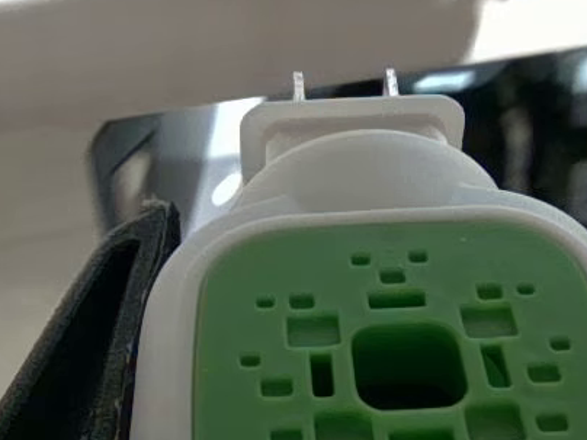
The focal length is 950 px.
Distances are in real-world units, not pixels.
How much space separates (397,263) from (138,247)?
37 mm

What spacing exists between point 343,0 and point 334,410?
0.534 feet

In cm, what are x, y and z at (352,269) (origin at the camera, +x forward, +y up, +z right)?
(8.4, -0.4, 0.5)

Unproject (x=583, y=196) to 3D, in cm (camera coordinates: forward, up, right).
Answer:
(84.3, 2.0, 26.0)

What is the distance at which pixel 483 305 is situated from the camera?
81 mm

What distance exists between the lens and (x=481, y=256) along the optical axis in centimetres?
8.5

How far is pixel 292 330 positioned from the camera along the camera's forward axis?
0.263ft

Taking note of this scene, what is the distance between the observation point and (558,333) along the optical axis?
0.259 feet

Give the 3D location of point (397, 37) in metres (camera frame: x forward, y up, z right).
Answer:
(0.230, 0.044, 0.025)

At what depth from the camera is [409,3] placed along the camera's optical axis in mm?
225

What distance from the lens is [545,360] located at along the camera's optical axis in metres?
0.077

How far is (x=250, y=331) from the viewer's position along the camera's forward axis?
7.9 cm

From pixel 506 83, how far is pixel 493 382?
30.75 inches

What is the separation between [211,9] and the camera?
22.0 cm

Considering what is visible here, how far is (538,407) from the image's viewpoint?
7.4 cm
